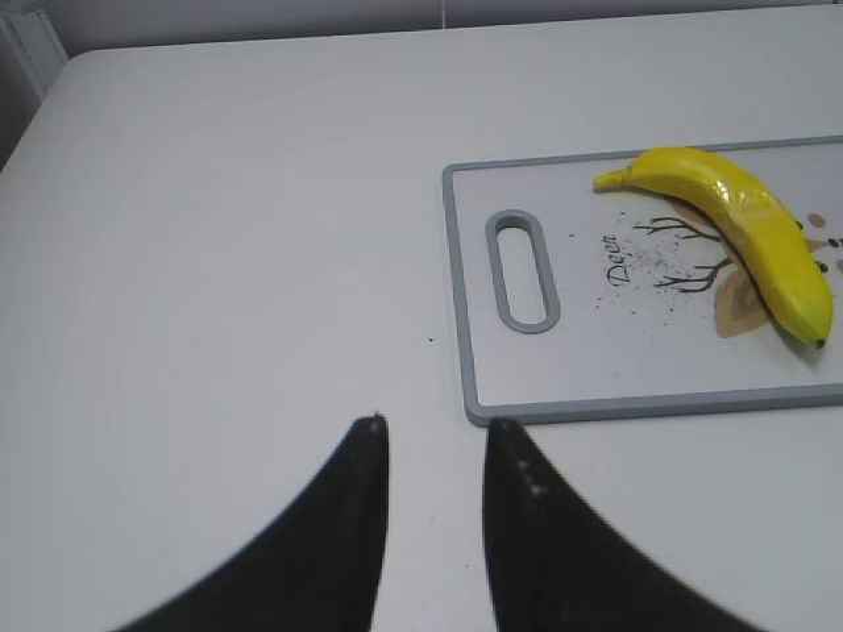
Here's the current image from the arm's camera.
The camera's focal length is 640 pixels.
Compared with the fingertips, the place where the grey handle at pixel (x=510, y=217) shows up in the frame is higher.
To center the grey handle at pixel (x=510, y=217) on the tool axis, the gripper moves 2.2 inches right and 1.5 inches down.
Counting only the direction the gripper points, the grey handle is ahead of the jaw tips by 14.0 inches.
